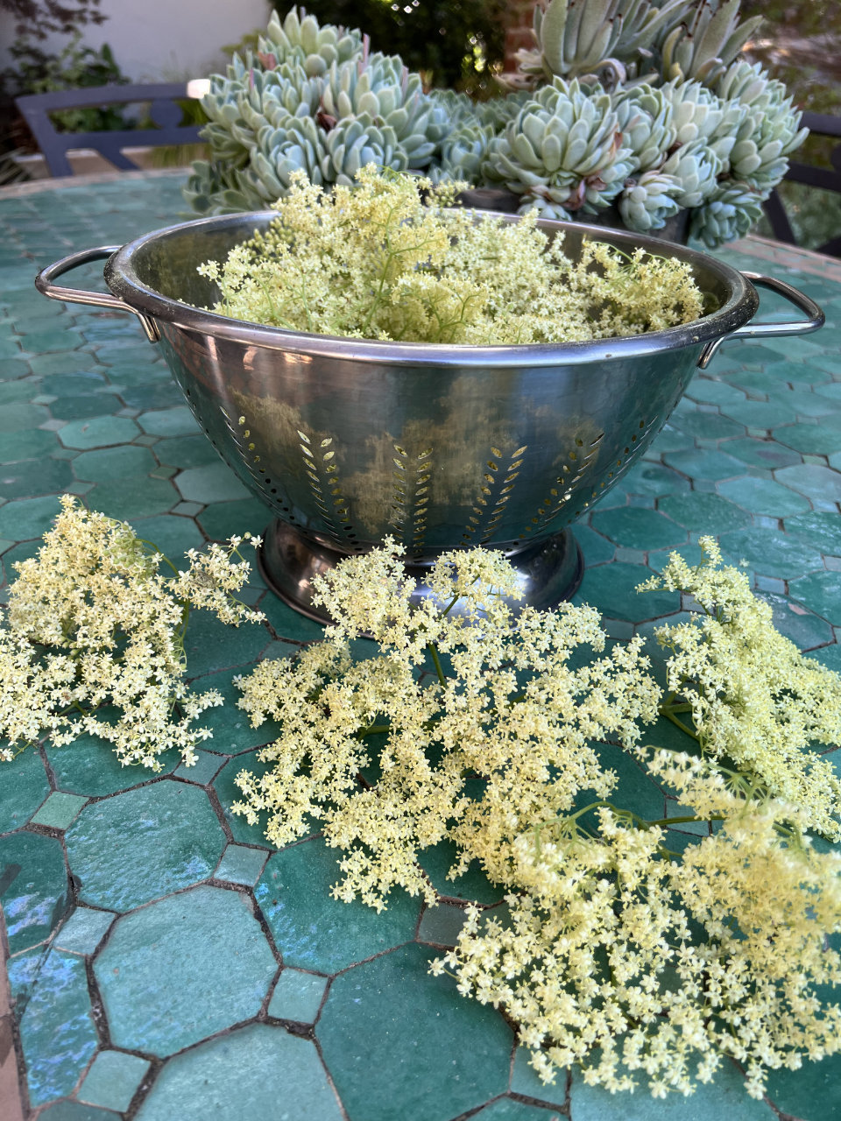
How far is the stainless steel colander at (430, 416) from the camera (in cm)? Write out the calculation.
Endpoints: (34, 288), (821, 312)
Actual size ≈ 27.4 cm
Apparent size = √((821 − 34)² + (312 − 288)²) = 787 px
Focal length ≈ 900 px
Distance from the camera = focal length × actual size ÷ apparent size = 900 × 27.4 ÷ 787 = 31.3 cm
